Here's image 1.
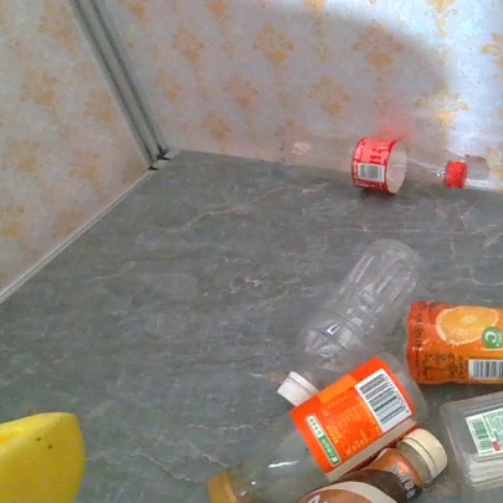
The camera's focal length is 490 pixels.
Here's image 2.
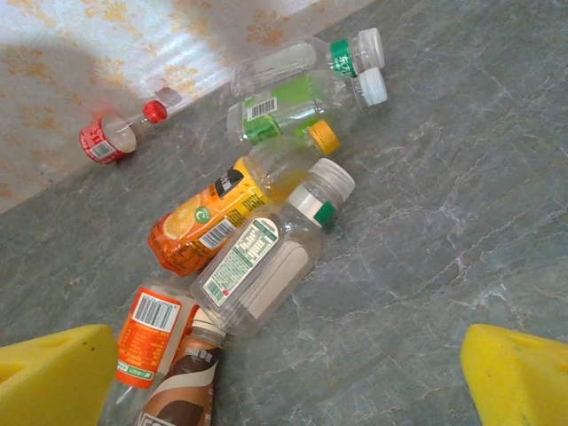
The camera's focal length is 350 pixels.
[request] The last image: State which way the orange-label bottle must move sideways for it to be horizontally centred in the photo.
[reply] right
